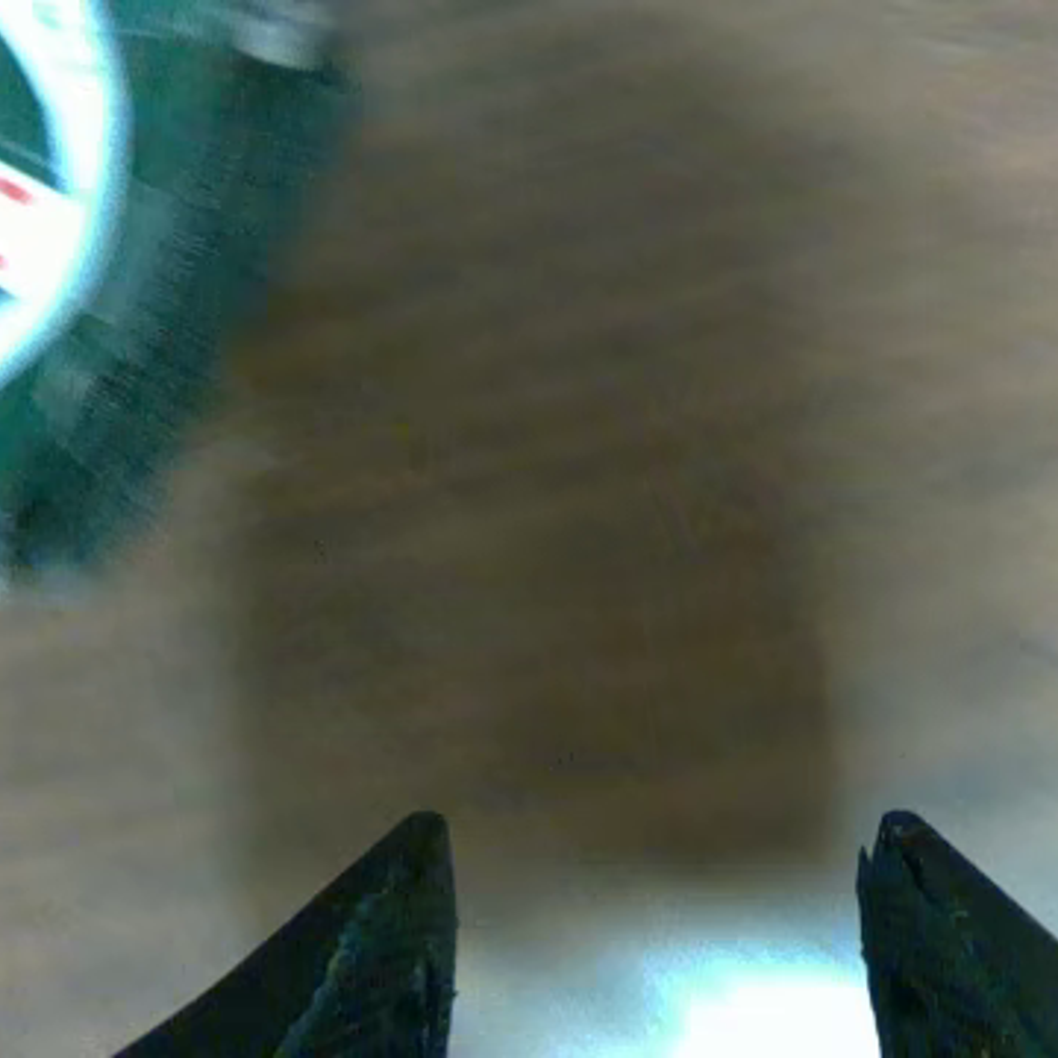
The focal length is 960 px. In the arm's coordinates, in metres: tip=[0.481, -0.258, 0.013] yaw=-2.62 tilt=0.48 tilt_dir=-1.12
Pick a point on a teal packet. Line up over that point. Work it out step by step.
Teal packet: at (13, 171)
Going straight down, the gripper lands at: (638, 822)
Offset right in the image ≈ -0.070 m
Offset up in the image ≈ 0.073 m
Image right, in the arm's axes = (cos(yaw), sin(yaw)) = (cos(-2.62), sin(-2.62)) = (-0.867, -0.498)
Image up, in the arm's axes = (-sin(yaw), cos(yaw)) = (0.498, -0.867)
Move = offset right × image right + offset up × image up = -0.070 × (-0.867, -0.498) + 0.073 × (0.498, -0.867) = (0.097, -0.028) m
Goal = tip + move = (0.481, -0.258) + (0.097, -0.028) = (0.578, -0.286) m
Length of the move = √(0.097² + (-0.028)²) = 0.101 m
Lined up before the move (within 0.02 m)? 0.101 ≥ 0.02, so no
